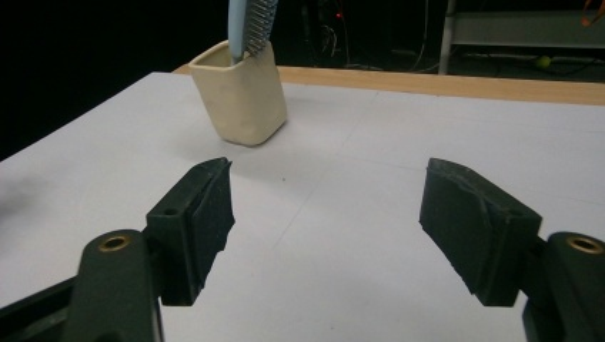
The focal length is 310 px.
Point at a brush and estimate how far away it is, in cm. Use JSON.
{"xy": [246, 24], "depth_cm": 30.3}
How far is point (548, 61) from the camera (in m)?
1.63
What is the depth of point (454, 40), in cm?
151.4
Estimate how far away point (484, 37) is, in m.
1.45
